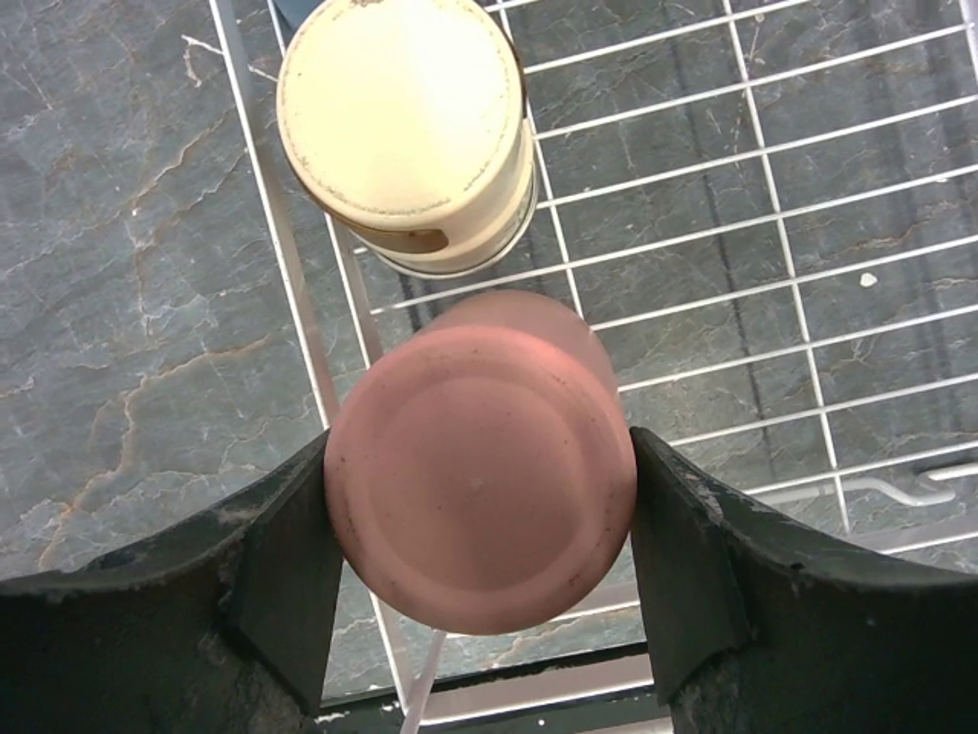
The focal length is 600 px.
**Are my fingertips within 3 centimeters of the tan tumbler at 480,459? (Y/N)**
N

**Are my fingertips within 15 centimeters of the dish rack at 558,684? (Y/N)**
Y

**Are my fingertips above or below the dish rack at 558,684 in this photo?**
above

